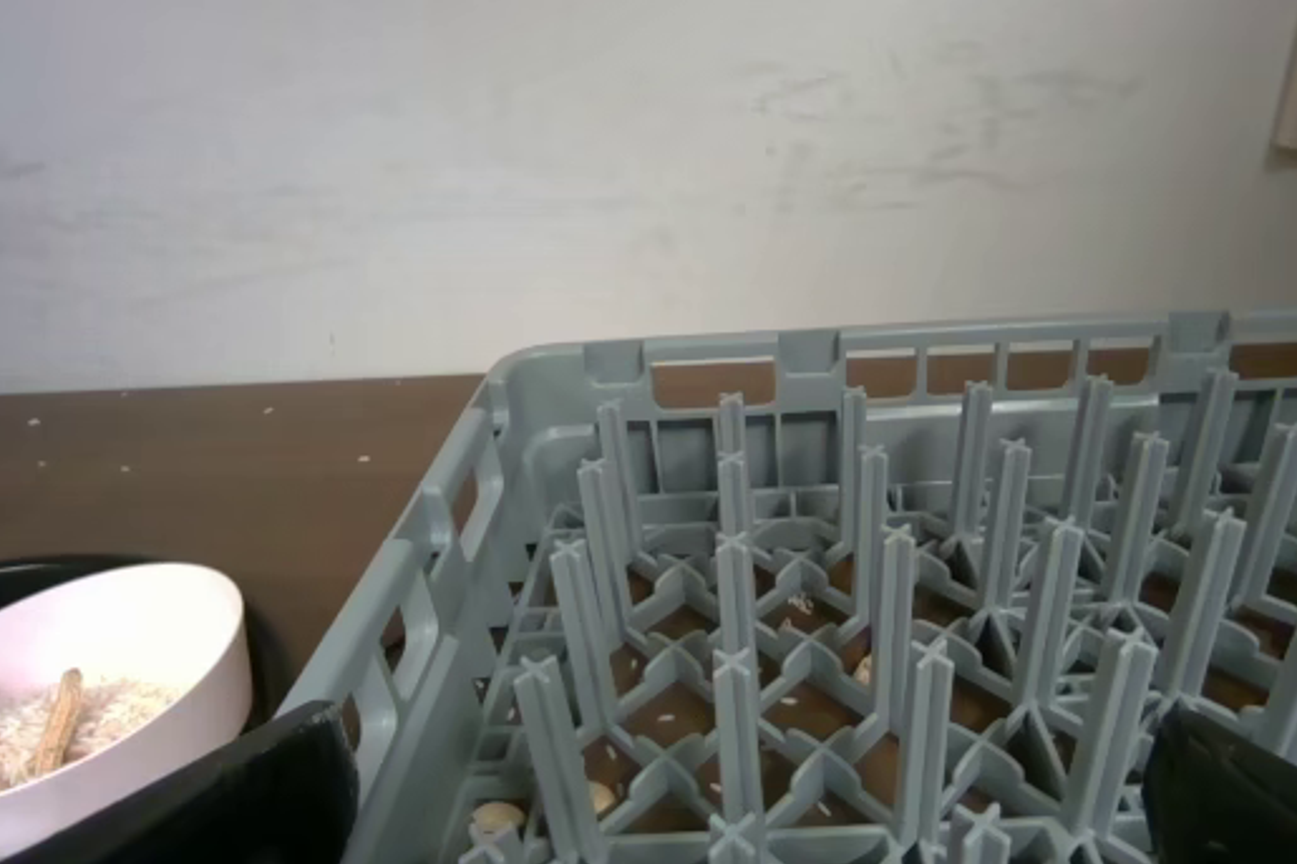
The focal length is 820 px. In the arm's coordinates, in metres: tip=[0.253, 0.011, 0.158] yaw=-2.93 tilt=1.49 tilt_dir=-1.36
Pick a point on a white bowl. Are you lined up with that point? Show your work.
White bowl: pixel (79, 691)
Going straight down, the gripper lands: below the picture
Offset right in the picture ≈ -0.264 m
Offset up in the picture ≈ 0.161 m
Picture right, in the arm's axes = (cos(yaw), sin(yaw)) = (cos(-2.93), sin(-2.93)) = (-0.978, -0.210)
Picture up, in the arm's axes = (-sin(yaw), cos(yaw)) = (0.210, -0.978)
Move = offset right × picture right + offset up × picture up = -0.264 × (-0.978, -0.210) + 0.161 × (0.210, -0.978) = (0.292, -0.102) m
Goal = tip + move = (0.253, 0.011) + (0.292, -0.102) = (0.545, -0.091) m
Length of the move = √(0.292² + (-0.102)²) = 0.309 m
Lined up (within 0.02 m)? 0.309 ≥ 0.02, so no
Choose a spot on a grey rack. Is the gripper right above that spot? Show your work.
Grey rack: pixel (998, 351)
Going straight down, the gripper lands: below the picture
Offset right in the picture ≈ 0.123 m
Offset up in the picture ≈ 0.310 m
Picture right, in the arm's axes = (cos(yaw), sin(yaw)) = (cos(-2.93), sin(-2.93)) = (-0.978, -0.210)
Picture up, in the arm's axes = (-sin(yaw), cos(yaw)) = (0.210, -0.978)
Move = offset right × picture right + offset up × picture up = 0.123 × (-0.978, -0.210) + 0.310 × (0.210, -0.978) = (-0.055, -0.329) m
Goal = tip + move = (0.253, 0.011) + (-0.055, -0.329) = (0.198, -0.318) m
Length of the move = √((-0.055)² + (-0.329)²) = 0.334 m
Lined up (within 0.02 m)? 0.334 ≥ 0.02, so no
